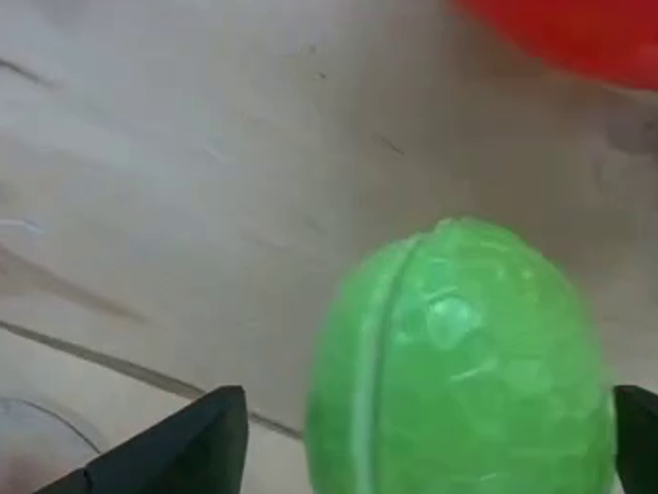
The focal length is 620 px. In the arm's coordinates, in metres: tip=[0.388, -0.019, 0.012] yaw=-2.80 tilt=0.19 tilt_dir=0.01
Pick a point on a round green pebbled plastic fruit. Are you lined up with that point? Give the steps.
Round green pebbled plastic fruit: pixel (460, 430)
Where the gripper would land: (446, 408)
Error right in the image ≈ 0.003 m
Error up in the image ≈ 0.008 m (measured in the arm's xy plane; from this camera angle, the point appears below the landing spot)
Image right, in the arm's axes = (cos(yaw), sin(yaw)) = (cos(-2.80), sin(-2.80)) = (-0.942, -0.335)
Image up, in the arm's axes = (-sin(yaw), cos(yaw)) = (0.335, -0.942)
Move = error right · image right + error up · image up = 0.003 · (-0.942, -0.335) + 0.008 · (0.335, -0.942) = (0.000, -0.009) m
Target = tip + move = (0.388, -0.019) + (0.000, -0.009) = (0.388, -0.028) m
Length of the move = √(0.000² + (-0.009)²) = 0.009 m
Lined up (within 0.02 m)? 0.009 < 0.02, so yes
